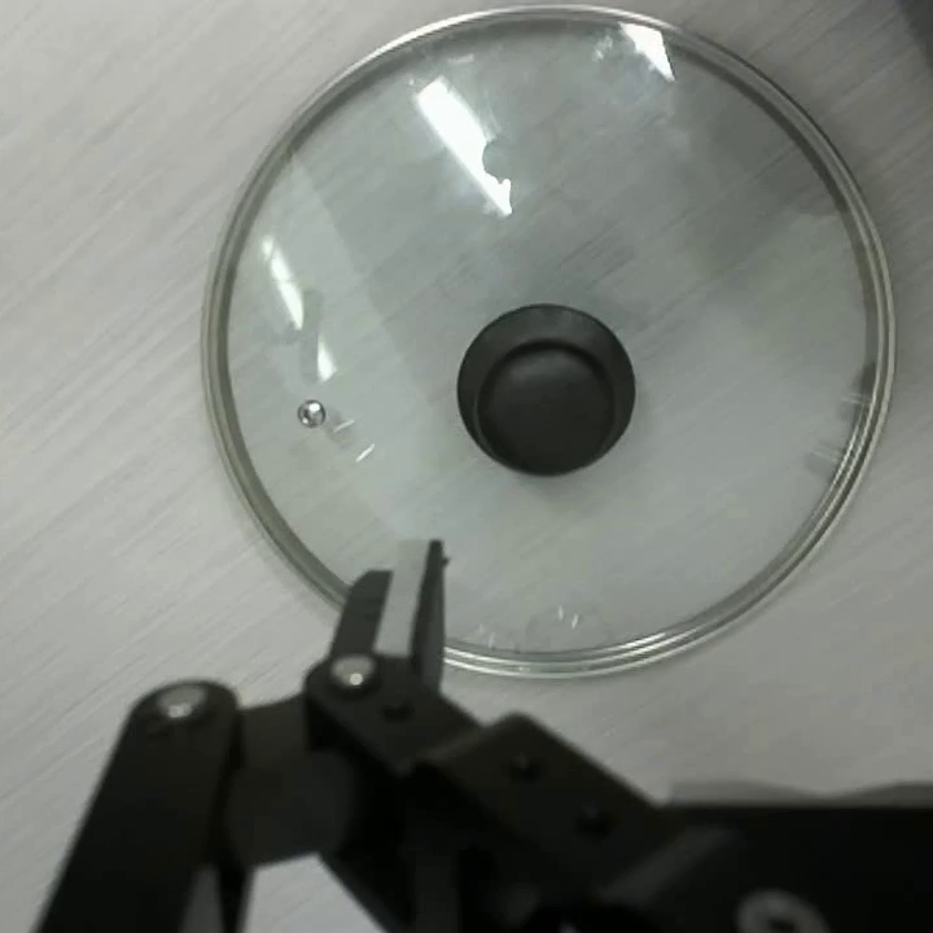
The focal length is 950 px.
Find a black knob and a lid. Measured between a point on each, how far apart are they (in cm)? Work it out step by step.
Black knob: at (546, 380), depth ≈ 29.3 cm
Lid: at (551, 325), depth ≈ 30.2 cm
Gap across the image ≈ 1.8 cm
Depth gap = 30.2 - 29.3 = 0.9 cm
Total distance = sqrt(gap across the image^2 + depth gap^2) = sqrt(1.8^2 + 0.9^2) = 2.0 cm
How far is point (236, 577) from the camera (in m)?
0.39
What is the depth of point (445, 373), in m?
0.36
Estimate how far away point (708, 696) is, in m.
0.39
